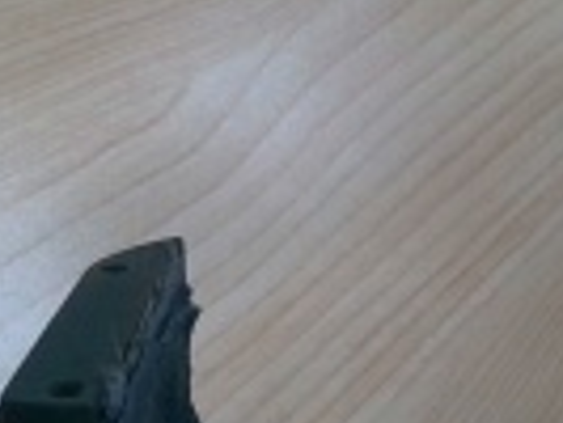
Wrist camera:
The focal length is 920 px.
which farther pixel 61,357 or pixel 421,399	pixel 421,399
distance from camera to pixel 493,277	0.21 meters
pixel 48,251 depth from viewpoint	0.17 meters
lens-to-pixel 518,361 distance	0.21 meters
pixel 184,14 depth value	0.21 meters
